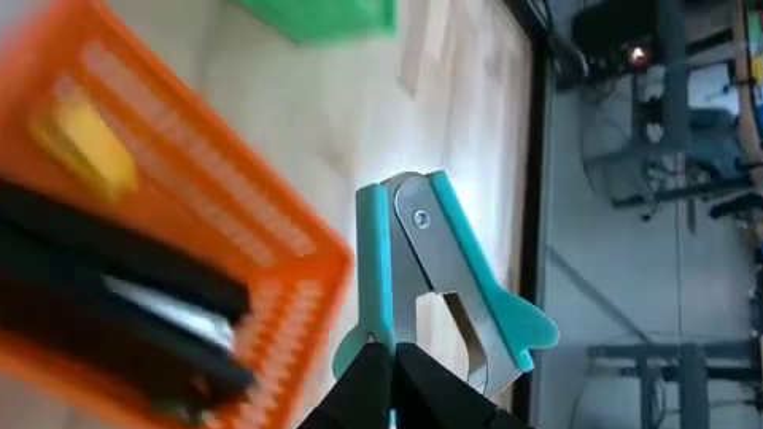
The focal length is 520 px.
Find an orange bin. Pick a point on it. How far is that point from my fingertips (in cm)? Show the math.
Where the fingertips would meet: pixel (403, 372), depth ~ 10.9 cm
Orange bin: pixel (215, 205), depth ~ 23.3 cm
Ahead = object depth - fingertip depth = 23.3 - 10.9 = 12.4 cm
Right of the fingertips ~ -7.2 cm
Down from the fingertips ~ -5.3 cm
Distance = sqrt(ahead**2 + right**2 + down**2) = sqrt(12.4**2 + (-7.2)**2 + (-5.3)**2) = 15.3 cm
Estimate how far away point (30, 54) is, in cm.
16.0
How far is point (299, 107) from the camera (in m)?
0.305
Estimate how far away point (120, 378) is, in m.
0.189
